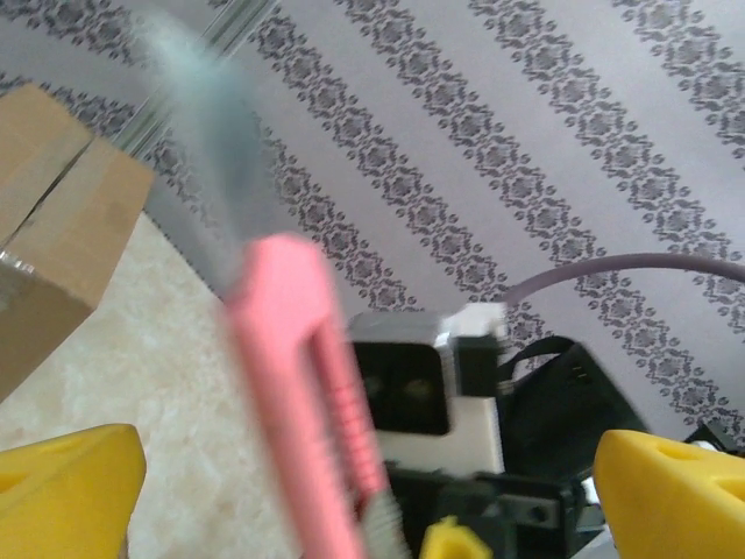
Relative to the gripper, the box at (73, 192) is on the left.
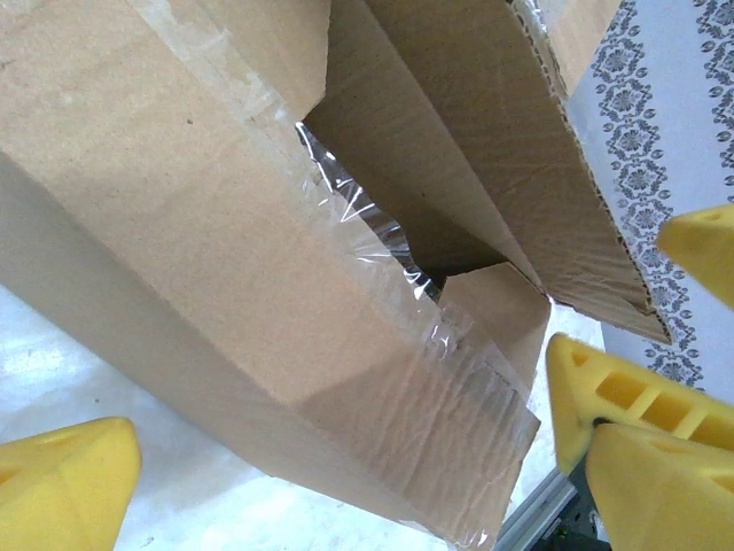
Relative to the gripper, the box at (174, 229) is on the left.
